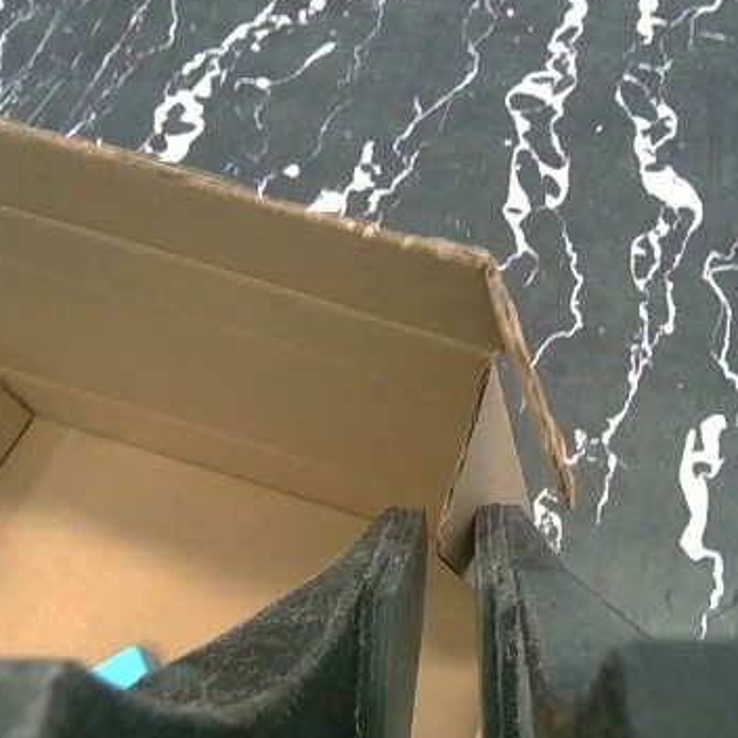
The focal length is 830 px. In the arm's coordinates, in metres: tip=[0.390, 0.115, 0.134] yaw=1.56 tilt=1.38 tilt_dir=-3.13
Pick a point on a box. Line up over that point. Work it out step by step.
Box: pixel (183, 378)
Spot straight below the gripper: (445, 522)
Offset right in the image: about -0.073 m
Offset up in the image: about 0.057 m
Image right, in the arm's axes = (cos(yaw), sin(yaw)) = (cos(1.56), sin(1.56)) = (0.011, 1.000)
Image up, in the arm's axes = (-sin(yaw), cos(yaw)) = (-1.000, 0.011)
Move = offset right * image right + offset up * image up = -0.073 * (0.011, 1.000) + 0.057 * (-1.000, 0.011) = (-0.058, -0.072) m
New position = tip + move = (0.390, 0.115) + (-0.058, -0.072) = (0.332, 0.043) m
Distance to move = sqrt((-0.058)^2 + (-0.072)^2) = 0.092 m
Lined up before the move (within 0.02 m)? 0.092 >= 0.02, so no
